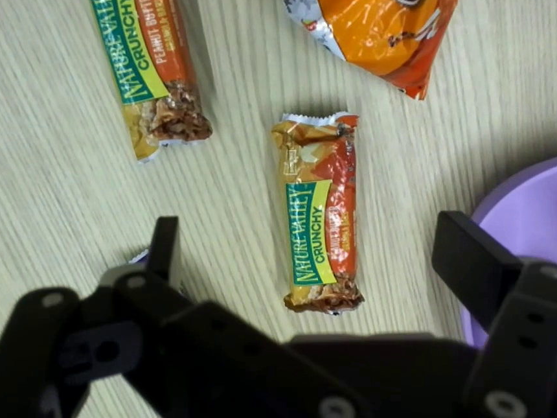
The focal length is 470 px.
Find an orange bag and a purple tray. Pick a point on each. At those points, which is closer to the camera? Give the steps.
Orange bag: at (377, 22), depth ≈ 19.5 cm
Purple tray: at (545, 211), depth ≈ 27.6 cm
Comparison: 19.5 < 27.6
Answer: orange bag
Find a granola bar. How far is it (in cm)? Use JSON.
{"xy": [322, 230], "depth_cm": 26.3}
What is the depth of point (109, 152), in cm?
27.9
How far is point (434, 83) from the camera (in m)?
0.257
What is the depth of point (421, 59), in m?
0.216
